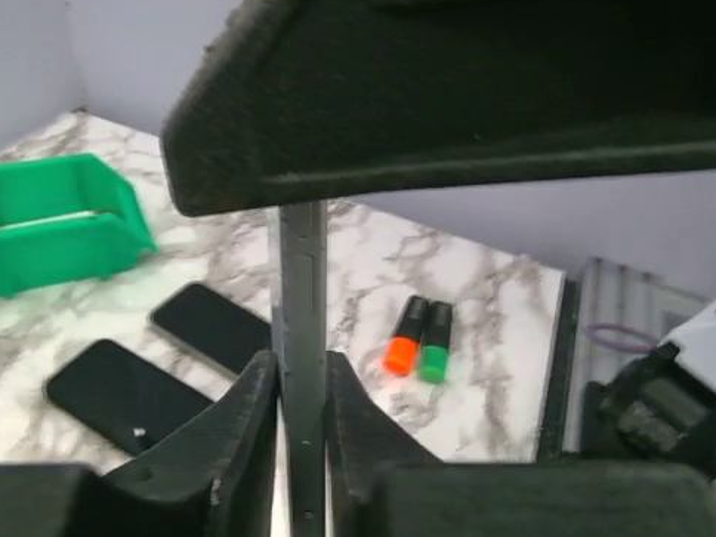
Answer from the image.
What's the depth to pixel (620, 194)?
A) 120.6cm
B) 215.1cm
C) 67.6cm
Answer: C) 67.6cm
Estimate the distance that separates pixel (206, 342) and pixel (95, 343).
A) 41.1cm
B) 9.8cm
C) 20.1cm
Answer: B) 9.8cm
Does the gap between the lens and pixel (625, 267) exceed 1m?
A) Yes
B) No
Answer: B) No
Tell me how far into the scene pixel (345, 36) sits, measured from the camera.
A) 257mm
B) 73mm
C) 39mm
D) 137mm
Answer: B) 73mm
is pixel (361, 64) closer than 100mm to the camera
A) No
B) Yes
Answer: B) Yes
